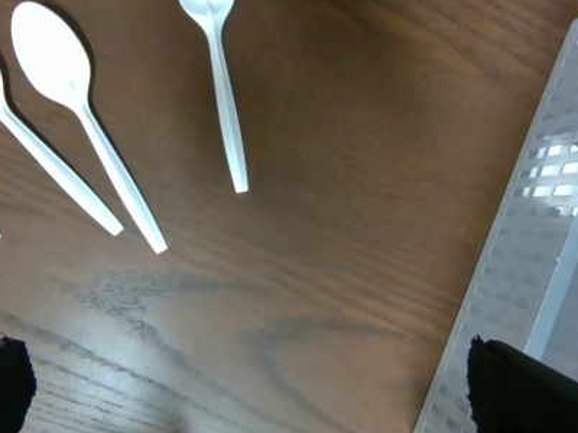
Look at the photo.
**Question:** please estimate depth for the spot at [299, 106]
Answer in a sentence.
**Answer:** Seen from the camera, the spot at [299, 106] lies at a depth of 304 millimetres.

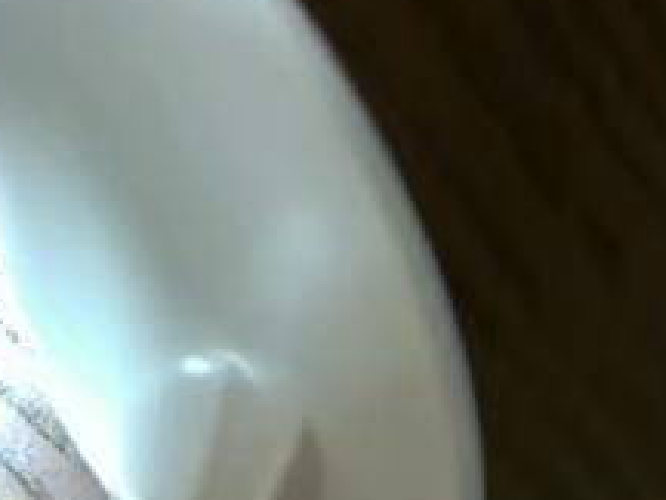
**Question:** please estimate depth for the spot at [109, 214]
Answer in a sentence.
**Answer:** Seen from the camera, the spot at [109, 214] lies at a depth of 71 millimetres.

